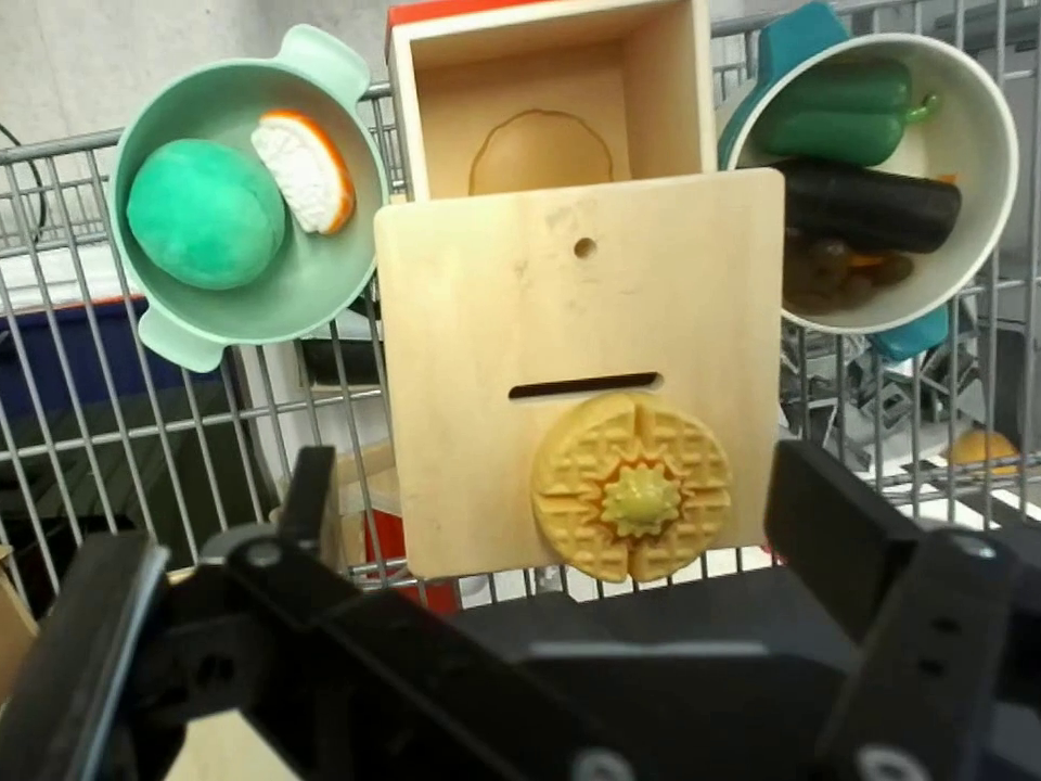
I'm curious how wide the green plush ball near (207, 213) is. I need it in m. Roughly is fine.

0.07 m

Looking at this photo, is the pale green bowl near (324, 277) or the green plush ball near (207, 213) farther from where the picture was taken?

the pale green bowl

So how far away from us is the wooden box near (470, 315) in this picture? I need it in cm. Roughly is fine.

29 cm

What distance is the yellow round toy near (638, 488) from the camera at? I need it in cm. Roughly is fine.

29 cm

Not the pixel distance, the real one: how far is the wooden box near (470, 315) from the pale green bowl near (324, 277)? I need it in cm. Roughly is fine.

10 cm

